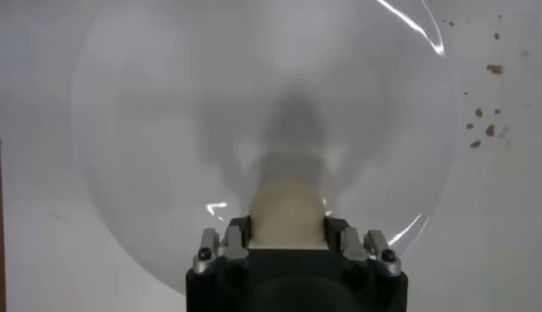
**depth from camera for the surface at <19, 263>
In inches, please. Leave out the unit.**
9.7

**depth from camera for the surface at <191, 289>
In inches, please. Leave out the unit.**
5.4

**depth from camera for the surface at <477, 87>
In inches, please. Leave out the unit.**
9.8

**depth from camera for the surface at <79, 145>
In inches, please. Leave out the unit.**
8.6

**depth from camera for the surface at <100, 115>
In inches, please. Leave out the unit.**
8.8

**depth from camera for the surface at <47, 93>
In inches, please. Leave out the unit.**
9.4

